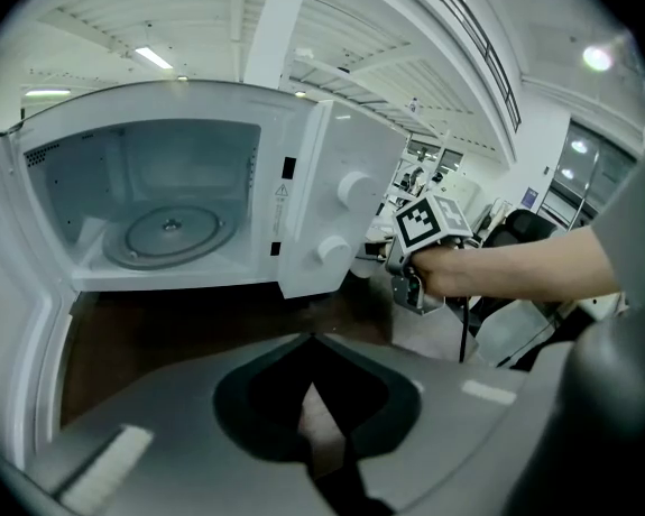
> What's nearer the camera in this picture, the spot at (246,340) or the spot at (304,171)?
The spot at (304,171)
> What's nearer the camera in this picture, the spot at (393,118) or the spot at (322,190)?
The spot at (322,190)
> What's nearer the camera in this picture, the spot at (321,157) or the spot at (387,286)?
The spot at (321,157)
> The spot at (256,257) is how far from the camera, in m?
0.207 meters
